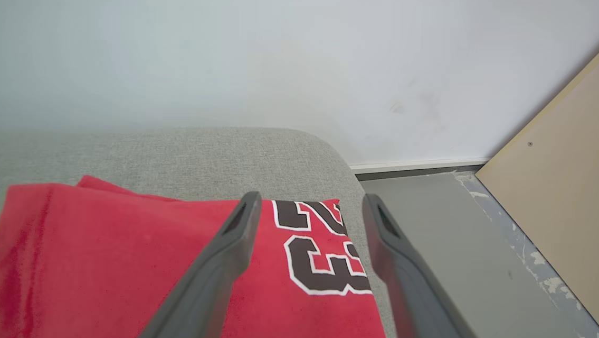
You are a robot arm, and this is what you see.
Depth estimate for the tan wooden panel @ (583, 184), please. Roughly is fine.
Maybe 23 in.
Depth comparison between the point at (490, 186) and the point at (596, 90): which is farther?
It's the point at (490, 186).
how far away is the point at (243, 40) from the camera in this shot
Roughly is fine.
Somewhere near 14 in.
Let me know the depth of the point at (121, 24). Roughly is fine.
Its depth is about 12 in.
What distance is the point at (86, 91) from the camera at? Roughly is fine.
About 14 in.
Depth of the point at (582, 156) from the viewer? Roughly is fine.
Approximately 23 in.
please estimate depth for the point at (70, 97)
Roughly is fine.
14 in.
